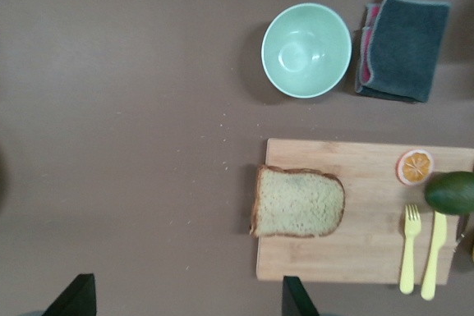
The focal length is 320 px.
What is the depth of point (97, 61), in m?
0.471
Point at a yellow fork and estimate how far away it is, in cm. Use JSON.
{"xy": [412, 219], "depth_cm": 50.7}
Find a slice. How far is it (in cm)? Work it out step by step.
Position in the image: (299, 203)
Opposite edges: (255, 200), (343, 208)
Size in pixels = √((343 - 255)² + (208 - 200)²) = 88 px
Physical size ≈ 14.0 cm
Distance from the camera = focal length × physical size / size in pixels = 320 × 14.0 / 88 = 50.9 cm
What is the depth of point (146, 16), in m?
0.459
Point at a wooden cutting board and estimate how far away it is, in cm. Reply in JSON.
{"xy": [363, 250], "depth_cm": 52.8}
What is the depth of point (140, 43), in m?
0.467
